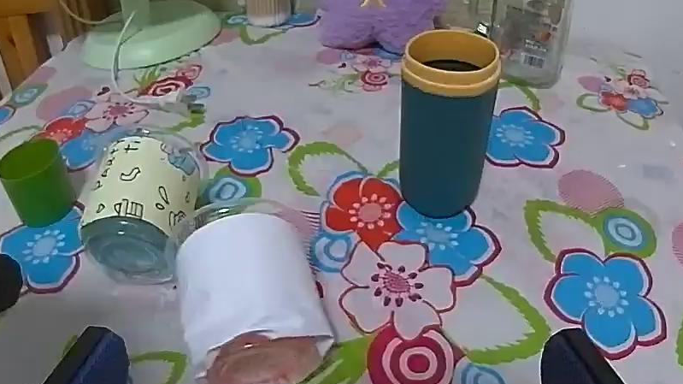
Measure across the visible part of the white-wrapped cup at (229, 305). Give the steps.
True size ~ 6.5 cm
Edges: (181, 321), (313, 278)
Apparent size = sqrt((313 - 181)**2 + (321 - 278)**2) = 139 px
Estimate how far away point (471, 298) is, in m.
0.291
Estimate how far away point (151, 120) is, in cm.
45.3
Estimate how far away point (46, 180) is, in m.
0.332
